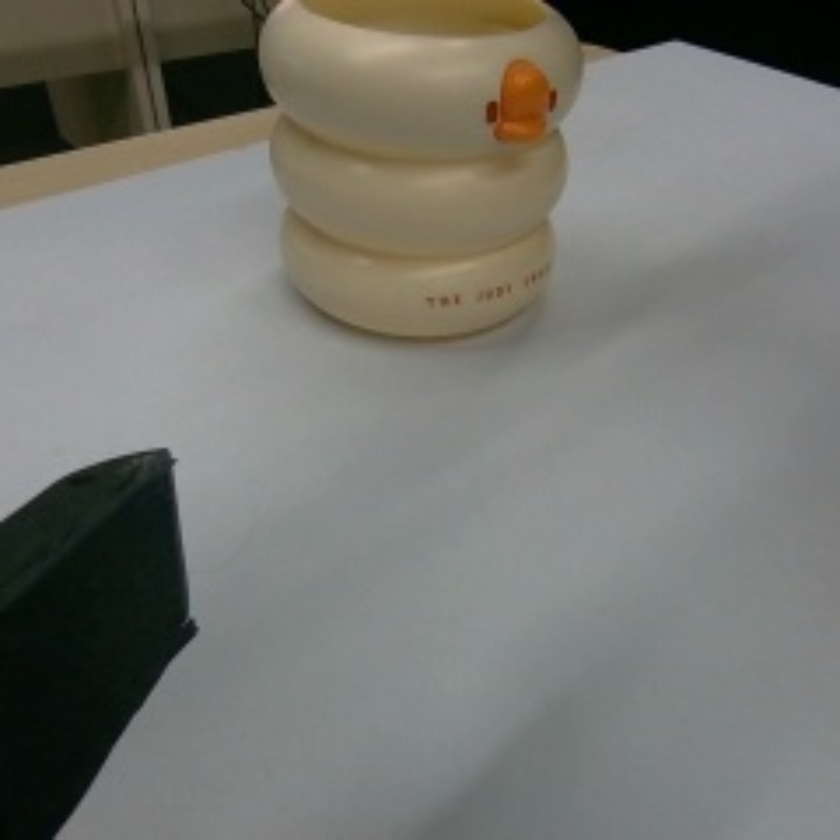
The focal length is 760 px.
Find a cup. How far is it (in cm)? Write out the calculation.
Pixel: (425, 166)
Endpoints: (274, 169), (565, 169)
Span in pixels = 565 - 274 = 291 px
Actual span ≈ 9.6 cm
Depth = focal length × actual span / span in pixels = 760 × 9.6 / 291 = 25.1 cm
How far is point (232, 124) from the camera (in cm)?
47.1
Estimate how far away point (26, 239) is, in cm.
31.5
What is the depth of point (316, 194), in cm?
24.2
